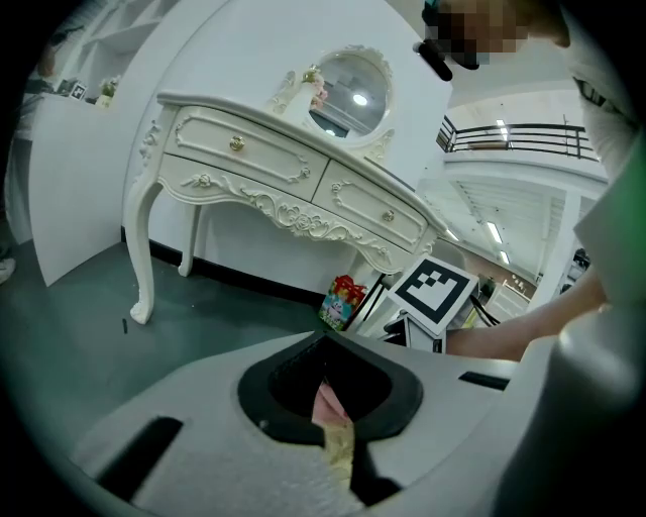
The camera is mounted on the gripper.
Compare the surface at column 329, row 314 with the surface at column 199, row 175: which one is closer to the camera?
surface at column 199, row 175
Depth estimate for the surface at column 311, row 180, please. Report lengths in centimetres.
34.2
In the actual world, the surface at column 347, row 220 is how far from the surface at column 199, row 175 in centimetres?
37.4
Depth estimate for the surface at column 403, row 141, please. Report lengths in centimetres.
69.7
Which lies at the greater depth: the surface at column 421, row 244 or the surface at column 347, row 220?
surface at column 421, row 244
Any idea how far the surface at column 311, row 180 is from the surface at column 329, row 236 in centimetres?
15.1
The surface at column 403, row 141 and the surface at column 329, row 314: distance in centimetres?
110.1
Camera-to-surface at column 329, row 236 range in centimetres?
40.3
